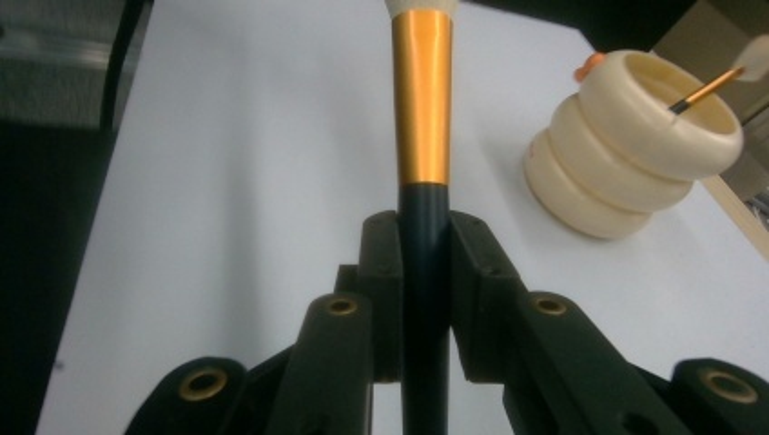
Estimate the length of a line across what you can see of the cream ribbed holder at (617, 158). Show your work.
Real size ≈ 12.8 cm
Edge pixels: (561, 218), (697, 82)
Size in pixels = sqrt((697 - 561)^2 + (218 - 82)^2) = 192 px
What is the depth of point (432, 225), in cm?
9.5
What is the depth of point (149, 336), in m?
0.17
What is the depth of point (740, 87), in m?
1.18
